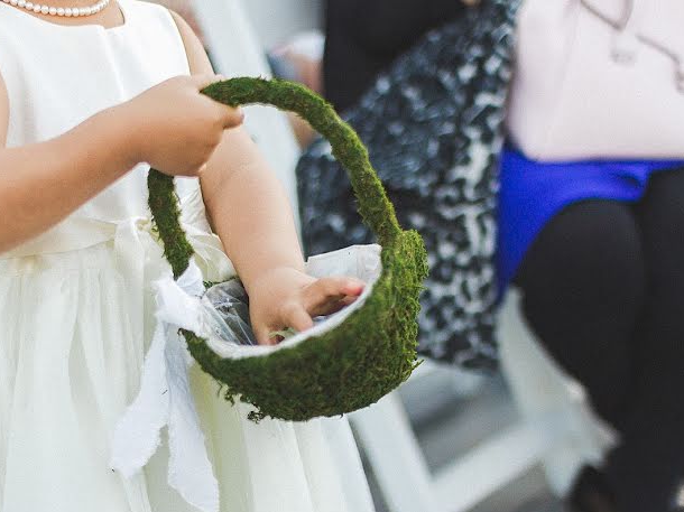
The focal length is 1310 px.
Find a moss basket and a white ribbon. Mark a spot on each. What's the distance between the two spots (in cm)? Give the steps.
Moss basket: at (360, 326), depth: about 89.0 cm
White ribbon: at (171, 399), depth: about 99.7 cm
Gap in the image plane: about 14.5 cm
Depth gap = 99.7 - 89.0 = 10.7 cm
Straight-line distance = sqrt(gap in the image plane^2 + depth gap^2) = sqrt(14.5^2 + 10.7^2) = 18.0 cm
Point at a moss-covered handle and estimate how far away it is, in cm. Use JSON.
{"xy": [319, 122], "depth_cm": 94.7}
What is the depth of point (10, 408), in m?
1.044
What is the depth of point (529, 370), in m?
1.957
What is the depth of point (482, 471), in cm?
177.4
